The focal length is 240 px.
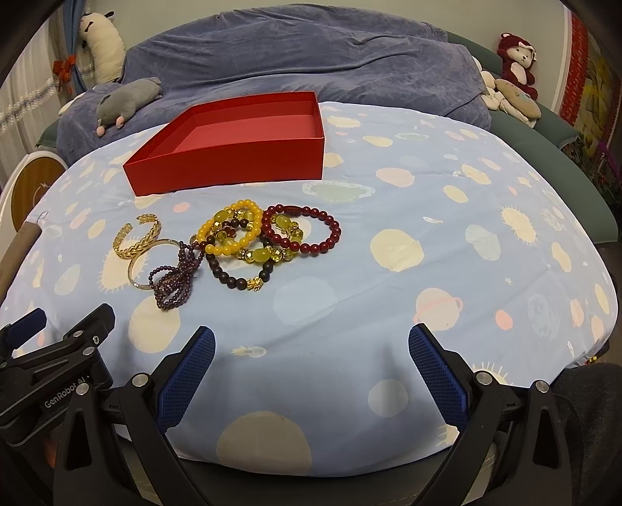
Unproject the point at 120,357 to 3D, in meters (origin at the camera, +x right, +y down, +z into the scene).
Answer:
(-0.143, 0.071, 0.126)

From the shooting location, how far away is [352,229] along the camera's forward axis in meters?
0.204

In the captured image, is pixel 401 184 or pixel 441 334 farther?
pixel 401 184

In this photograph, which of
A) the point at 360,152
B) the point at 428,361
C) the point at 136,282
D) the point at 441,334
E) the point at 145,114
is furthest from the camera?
the point at 145,114

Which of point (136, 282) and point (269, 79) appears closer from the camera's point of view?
point (136, 282)

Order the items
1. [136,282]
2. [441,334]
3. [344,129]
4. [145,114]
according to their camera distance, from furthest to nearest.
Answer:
[145,114] → [344,129] → [136,282] → [441,334]

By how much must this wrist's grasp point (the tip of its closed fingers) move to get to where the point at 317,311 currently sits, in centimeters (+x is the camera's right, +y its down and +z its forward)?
(0.2, -0.4, 2.7)

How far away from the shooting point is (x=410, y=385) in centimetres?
12.3

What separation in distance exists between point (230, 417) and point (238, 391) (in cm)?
1.7

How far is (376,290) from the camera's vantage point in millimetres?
166

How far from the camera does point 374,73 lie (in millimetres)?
923

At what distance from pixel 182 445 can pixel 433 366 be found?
0.474ft

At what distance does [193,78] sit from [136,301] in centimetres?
142.3

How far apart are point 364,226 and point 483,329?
0.434ft

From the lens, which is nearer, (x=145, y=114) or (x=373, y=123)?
(x=373, y=123)

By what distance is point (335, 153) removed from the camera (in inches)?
11.40

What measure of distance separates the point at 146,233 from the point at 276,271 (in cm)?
15.0

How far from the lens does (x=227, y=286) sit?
0.168 m

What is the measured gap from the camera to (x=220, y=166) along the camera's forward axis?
227 millimetres

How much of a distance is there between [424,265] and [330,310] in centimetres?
8.6

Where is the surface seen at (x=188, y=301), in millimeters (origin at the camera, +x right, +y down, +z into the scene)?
(-91, 29, 159)

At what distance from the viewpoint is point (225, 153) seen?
0.707ft

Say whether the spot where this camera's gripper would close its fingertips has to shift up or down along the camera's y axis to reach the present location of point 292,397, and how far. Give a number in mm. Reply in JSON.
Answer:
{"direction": "down", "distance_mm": 40}

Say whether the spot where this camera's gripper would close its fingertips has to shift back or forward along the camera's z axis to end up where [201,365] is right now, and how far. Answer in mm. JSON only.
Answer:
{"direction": "back", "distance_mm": 33}

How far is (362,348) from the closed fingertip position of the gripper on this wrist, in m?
0.036

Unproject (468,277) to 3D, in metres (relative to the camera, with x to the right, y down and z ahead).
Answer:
(0.130, 0.013, 0.171)

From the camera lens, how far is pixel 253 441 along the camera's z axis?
0.104 meters
